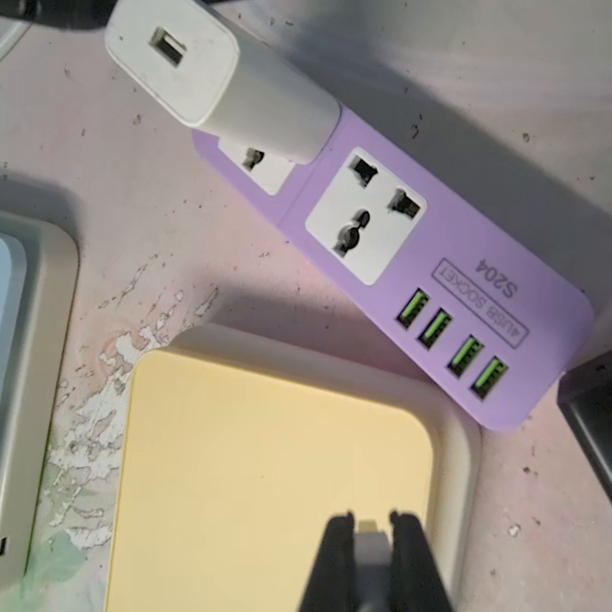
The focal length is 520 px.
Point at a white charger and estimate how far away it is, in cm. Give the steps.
Pixel: (207, 71)
Edges: (181, 122), (249, 34)
Size in pixels = √((249 - 181)² + (122 - 34)²) = 111 px
Actual size ≈ 2.9 cm
Distance from the camera = focal length × actual size / size in pixels = 520 × 2.9 / 111 = 13.6 cm
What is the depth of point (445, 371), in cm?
16.6
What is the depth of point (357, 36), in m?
0.221
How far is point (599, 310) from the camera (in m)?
0.179
